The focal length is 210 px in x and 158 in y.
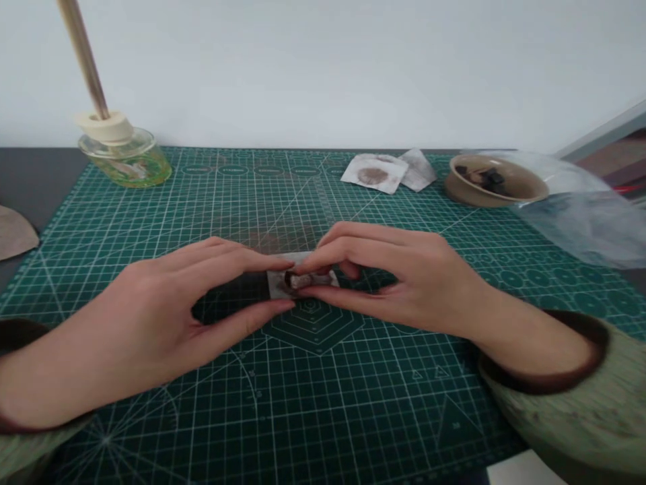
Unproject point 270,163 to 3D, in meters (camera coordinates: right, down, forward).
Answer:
(-0.074, -0.150, 0.291)

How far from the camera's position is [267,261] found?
0.135 meters

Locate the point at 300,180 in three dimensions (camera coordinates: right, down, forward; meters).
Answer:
(-0.031, -0.111, 0.284)

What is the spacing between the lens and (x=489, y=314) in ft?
0.466

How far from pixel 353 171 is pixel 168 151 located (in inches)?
10.23

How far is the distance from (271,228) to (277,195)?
66 mm

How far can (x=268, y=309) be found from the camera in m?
0.130

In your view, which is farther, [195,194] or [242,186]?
[242,186]

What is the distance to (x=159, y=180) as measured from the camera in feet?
0.718

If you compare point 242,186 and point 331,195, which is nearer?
point 242,186

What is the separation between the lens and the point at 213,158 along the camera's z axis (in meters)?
0.270

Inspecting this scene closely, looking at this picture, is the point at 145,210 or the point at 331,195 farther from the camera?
the point at 331,195

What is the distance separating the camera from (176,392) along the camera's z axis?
124mm

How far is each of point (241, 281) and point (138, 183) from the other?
7.61 inches

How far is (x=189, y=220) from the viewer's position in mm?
203

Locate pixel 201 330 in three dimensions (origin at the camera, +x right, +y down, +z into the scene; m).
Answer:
(-0.069, 0.067, 0.108)

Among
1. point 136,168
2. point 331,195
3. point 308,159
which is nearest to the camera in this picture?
point 136,168

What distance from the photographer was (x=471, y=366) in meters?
0.190

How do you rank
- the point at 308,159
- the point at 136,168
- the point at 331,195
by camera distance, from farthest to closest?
the point at 308,159
the point at 331,195
the point at 136,168

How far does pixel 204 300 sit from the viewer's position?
0.162m

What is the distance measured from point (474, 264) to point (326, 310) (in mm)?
172

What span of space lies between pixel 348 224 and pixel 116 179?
10.11 inches

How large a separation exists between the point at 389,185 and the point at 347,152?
113mm
